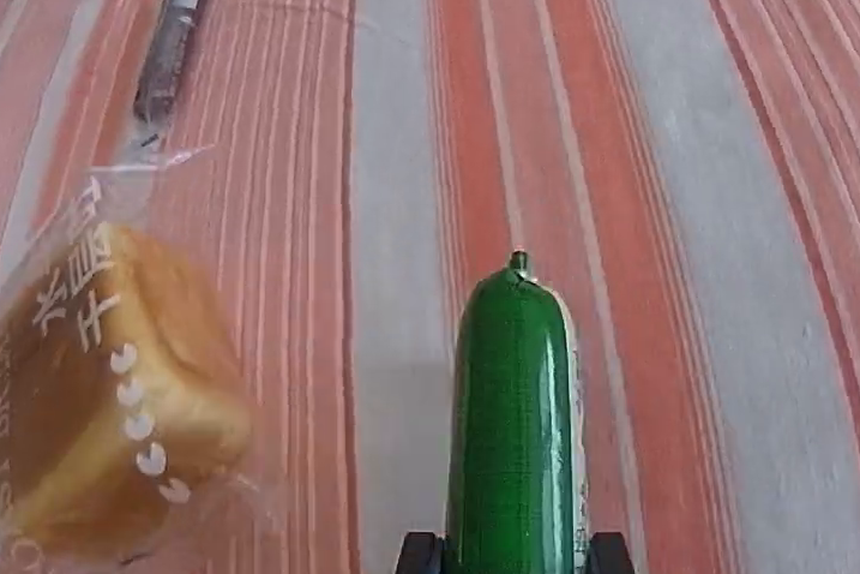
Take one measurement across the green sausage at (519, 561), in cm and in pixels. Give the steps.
Physical size: about 2.1 cm
Edge pixels: (441, 560), (585, 562)
Size in the image = sqrt((585 - 441)^2 + (562 - 560)^2) = 144 px
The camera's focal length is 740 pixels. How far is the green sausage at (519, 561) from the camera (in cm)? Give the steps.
Depth = focal length * physical size / size in the image = 740 * 2.1 / 144 = 10.8 cm
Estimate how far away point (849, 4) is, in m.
0.161
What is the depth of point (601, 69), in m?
0.181
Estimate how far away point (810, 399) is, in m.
0.137
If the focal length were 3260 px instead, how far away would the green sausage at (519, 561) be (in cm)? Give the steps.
Depth = focal length * physical size / size in the image = 3260 * 2.1 / 144 = 47.5 cm
